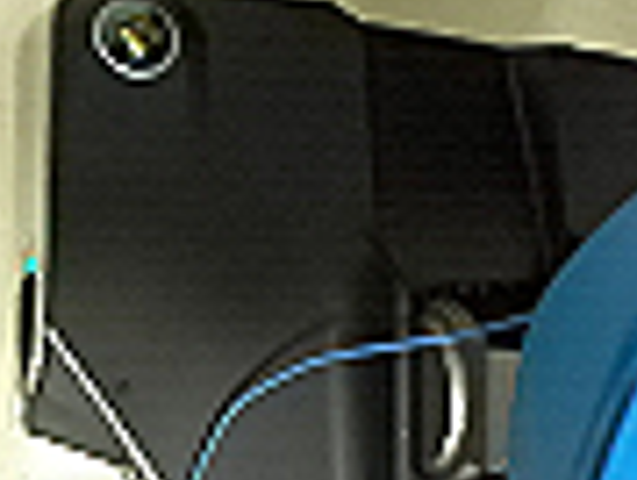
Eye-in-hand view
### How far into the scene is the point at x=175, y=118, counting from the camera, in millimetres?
470 millimetres

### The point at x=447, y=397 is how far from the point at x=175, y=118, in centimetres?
26.7 centimetres

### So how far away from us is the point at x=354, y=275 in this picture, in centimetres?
47.4 centimetres

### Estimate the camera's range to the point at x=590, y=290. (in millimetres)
126 millimetres

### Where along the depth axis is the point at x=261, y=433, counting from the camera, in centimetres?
43.9 centimetres

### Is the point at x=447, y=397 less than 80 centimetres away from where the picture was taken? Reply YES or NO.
YES

